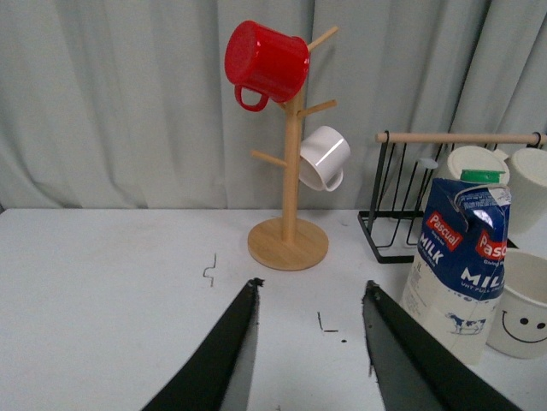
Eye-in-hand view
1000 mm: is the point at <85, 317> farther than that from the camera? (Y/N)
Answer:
N.
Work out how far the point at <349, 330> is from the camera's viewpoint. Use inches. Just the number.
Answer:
15.6
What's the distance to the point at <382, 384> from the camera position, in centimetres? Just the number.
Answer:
8.5
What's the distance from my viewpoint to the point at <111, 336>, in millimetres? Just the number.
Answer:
387
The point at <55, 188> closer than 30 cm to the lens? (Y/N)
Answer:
N.
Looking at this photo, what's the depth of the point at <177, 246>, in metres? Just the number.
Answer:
0.536
